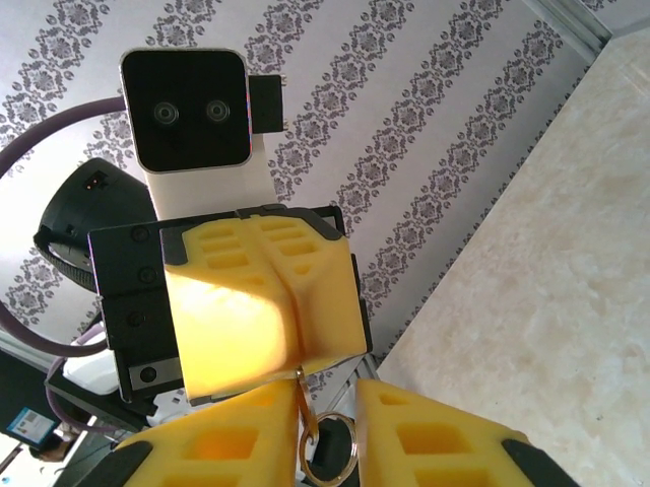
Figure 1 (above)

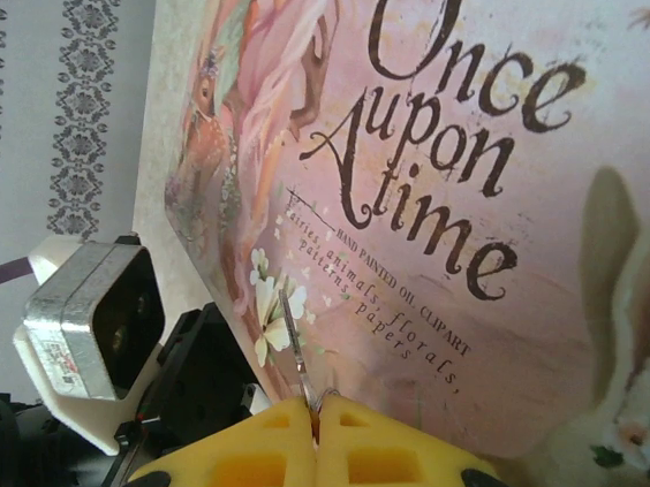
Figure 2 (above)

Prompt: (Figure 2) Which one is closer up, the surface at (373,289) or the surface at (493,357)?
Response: The surface at (493,357).

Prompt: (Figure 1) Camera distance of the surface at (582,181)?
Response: 54.4 cm.

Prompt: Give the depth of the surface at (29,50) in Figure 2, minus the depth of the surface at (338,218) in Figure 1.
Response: 41.5 cm.

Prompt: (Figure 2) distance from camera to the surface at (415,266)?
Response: 9.1 cm.

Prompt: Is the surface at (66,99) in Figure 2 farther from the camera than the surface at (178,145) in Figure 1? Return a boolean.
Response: True

